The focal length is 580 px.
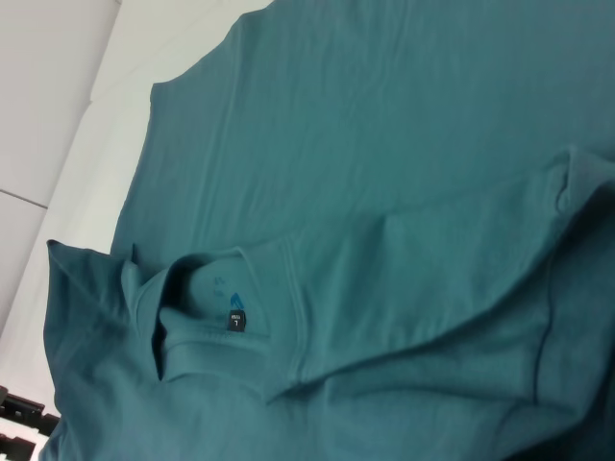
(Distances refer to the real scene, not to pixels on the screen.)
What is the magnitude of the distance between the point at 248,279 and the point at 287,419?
0.090 m

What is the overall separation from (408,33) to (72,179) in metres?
0.657

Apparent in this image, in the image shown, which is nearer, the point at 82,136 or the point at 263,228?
the point at 263,228

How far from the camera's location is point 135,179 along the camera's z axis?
0.624 metres

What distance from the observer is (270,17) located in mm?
516

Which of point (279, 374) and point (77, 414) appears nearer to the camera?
point (279, 374)

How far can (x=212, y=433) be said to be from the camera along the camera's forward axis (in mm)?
348

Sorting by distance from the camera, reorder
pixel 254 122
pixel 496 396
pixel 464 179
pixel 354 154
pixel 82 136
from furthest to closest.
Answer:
pixel 82 136 > pixel 254 122 > pixel 354 154 > pixel 464 179 > pixel 496 396

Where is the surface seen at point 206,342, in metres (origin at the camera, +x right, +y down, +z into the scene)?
(-0.068, 0.070, 0.374)

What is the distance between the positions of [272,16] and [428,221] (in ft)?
1.011

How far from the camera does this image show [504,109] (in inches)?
10.99

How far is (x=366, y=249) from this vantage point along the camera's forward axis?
0.303 m

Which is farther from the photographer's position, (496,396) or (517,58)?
(517,58)

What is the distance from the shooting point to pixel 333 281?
0.305m

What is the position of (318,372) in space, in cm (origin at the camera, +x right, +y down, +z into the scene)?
(0.3, 6.9, 29.1)

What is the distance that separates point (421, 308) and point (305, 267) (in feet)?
0.269

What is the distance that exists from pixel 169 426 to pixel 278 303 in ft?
0.422

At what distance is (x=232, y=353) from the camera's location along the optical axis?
1.155 ft

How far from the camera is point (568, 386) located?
0.217m

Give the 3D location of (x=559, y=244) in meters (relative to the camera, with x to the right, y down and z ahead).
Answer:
(0.099, 0.005, 0.234)

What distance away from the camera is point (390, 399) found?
0.854 feet

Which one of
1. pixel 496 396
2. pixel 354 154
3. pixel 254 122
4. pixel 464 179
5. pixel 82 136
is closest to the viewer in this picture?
pixel 496 396

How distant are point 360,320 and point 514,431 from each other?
8.8 cm
